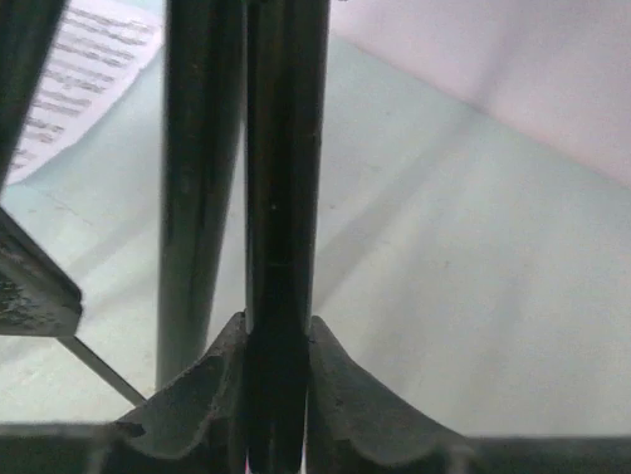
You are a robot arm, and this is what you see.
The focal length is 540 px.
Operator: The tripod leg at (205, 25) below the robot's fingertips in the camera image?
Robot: no
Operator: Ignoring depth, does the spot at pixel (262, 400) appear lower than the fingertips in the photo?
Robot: yes
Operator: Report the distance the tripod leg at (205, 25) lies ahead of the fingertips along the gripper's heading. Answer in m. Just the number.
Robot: 0.019
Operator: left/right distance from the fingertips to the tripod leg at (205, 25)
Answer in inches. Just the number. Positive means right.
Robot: -0.5
